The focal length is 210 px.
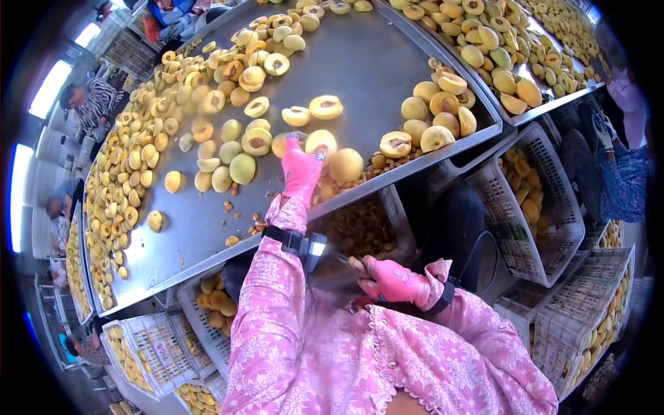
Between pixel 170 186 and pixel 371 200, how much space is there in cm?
70.5

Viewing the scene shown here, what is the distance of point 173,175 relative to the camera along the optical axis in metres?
0.525

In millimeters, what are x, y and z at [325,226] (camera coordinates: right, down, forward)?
(-40, 63, 758)

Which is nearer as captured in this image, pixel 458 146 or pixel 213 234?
pixel 458 146

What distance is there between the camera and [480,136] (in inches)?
13.74

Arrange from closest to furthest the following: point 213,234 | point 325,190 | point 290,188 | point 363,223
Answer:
point 290,188 → point 325,190 → point 213,234 → point 363,223

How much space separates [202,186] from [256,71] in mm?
346

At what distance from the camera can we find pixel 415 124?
1.294 ft

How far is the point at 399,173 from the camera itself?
371mm

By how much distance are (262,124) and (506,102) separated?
24.20 inches

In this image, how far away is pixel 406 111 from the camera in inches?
16.28

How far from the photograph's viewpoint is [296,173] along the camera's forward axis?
34.5 centimetres

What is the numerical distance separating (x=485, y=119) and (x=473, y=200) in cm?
21.9

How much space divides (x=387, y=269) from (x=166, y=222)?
68.4 cm

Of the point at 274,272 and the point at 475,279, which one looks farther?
the point at 475,279

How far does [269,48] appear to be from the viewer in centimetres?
51.9

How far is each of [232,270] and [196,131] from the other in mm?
421

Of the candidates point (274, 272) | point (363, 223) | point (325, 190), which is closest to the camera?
point (274, 272)

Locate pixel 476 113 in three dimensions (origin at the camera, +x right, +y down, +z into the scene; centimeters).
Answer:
(35.0, -24.1, 40.8)

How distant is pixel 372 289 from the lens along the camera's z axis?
0.337 m

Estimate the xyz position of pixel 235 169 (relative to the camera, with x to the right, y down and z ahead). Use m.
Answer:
(-0.236, -0.093, 0.452)

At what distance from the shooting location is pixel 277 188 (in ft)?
1.508
